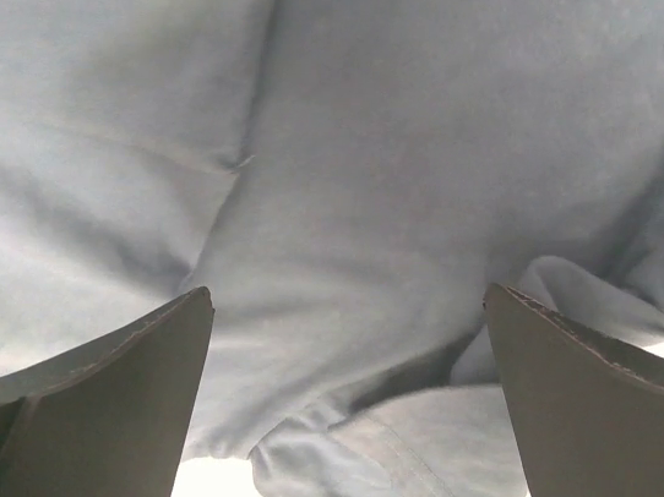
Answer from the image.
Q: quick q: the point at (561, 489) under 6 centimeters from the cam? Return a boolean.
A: false
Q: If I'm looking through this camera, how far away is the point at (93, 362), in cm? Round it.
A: 9 centimeters
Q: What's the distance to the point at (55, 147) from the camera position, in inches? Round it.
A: 6 inches
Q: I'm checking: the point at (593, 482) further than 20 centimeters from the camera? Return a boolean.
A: false
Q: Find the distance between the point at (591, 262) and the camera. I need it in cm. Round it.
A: 15 centimeters
